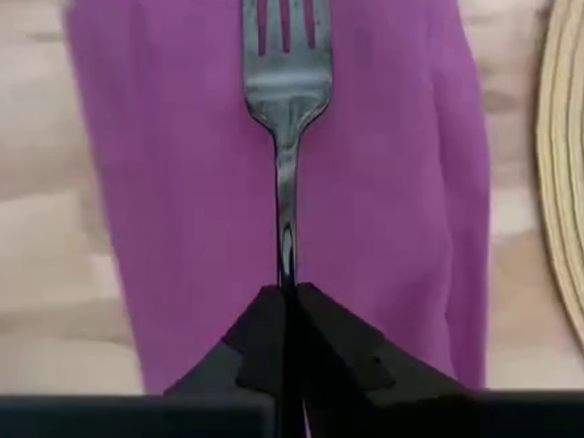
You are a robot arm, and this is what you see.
pixel of the fork: <282, 77>
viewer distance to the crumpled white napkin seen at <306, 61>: Crumpled white napkin not visible
